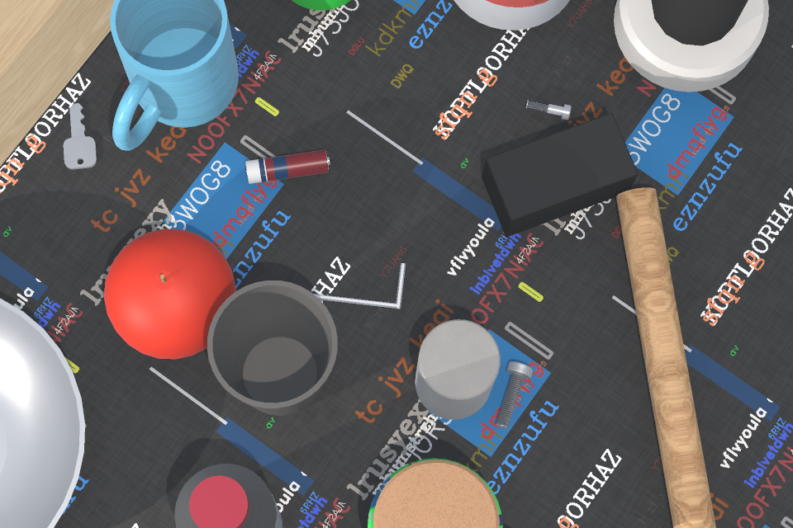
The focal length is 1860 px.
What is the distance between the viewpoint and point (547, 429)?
1121mm

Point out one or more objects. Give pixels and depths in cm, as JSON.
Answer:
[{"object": "hex key", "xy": [372, 302], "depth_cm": 113.4}, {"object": "cylinder", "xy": [457, 369], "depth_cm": 104.9}]

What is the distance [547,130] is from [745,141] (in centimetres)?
12.4

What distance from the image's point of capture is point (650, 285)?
111.6 cm

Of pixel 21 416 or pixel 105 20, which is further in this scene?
pixel 105 20

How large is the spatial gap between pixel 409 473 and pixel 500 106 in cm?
27.0

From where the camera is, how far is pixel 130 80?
1.12m

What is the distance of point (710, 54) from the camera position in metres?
1.14

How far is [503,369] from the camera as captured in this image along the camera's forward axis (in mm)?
1129

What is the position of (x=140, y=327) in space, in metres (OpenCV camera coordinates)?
(-0.147, 0.036, 1.069)

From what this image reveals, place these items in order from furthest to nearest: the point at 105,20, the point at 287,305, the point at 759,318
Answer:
the point at 105,20
the point at 759,318
the point at 287,305

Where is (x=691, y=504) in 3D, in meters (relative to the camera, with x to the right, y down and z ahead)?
(0.172, 0.140, 1.086)

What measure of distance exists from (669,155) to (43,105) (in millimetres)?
1040

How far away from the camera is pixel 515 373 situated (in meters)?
1.12

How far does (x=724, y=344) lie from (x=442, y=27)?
0.872 ft

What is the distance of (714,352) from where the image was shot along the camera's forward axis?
3.718 feet

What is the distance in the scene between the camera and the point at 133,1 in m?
1.10

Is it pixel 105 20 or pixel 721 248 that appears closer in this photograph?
pixel 721 248
